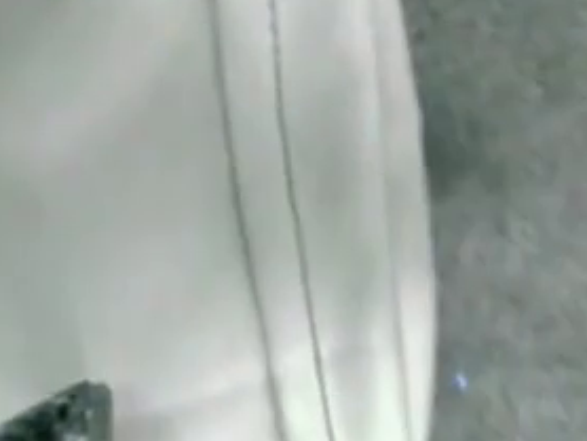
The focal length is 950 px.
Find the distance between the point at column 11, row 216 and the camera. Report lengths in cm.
Close to 14.2cm.
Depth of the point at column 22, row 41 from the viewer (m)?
I'd say 0.137m.
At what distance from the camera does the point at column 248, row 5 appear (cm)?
About 13.6cm from the camera.
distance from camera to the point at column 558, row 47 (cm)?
That's 14.3cm.
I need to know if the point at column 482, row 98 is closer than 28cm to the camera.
yes
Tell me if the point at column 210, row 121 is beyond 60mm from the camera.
yes
